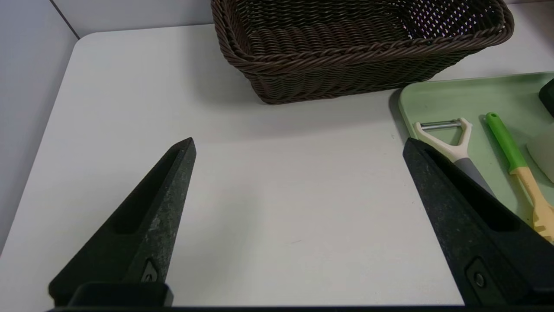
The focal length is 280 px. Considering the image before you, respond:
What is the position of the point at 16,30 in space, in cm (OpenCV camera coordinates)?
(-29.3, -14.0, 31.5)

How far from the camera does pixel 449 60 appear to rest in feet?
0.994

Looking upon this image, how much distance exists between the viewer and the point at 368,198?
289 millimetres

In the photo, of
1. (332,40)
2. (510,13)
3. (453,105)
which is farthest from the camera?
(332,40)

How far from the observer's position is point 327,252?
0.264 meters

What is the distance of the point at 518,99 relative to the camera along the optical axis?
1.149 ft

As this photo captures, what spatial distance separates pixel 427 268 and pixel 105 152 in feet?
1.175

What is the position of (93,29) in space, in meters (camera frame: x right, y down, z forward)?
(-0.271, -0.187, 0.414)

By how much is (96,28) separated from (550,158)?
0.603 meters

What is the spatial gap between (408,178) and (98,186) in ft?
1.096

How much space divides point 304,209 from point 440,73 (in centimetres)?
27.4

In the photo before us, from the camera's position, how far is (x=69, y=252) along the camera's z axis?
265 millimetres

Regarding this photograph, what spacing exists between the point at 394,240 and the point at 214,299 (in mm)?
177

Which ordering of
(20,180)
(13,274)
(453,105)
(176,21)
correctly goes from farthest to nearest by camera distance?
1. (176,21)
2. (453,105)
3. (20,180)
4. (13,274)

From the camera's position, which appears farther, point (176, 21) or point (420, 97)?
point (176, 21)

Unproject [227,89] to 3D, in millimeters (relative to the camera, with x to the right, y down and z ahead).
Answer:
(-60, -85, 363)

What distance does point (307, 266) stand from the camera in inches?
10.16

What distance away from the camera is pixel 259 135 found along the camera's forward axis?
328mm

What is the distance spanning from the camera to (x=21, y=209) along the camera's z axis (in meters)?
0.286

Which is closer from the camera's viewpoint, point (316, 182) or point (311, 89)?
point (316, 182)

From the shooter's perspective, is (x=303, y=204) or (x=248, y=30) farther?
(x=248, y=30)

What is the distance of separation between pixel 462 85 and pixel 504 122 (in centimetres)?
6.6

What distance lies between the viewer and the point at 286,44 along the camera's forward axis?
0.386 metres
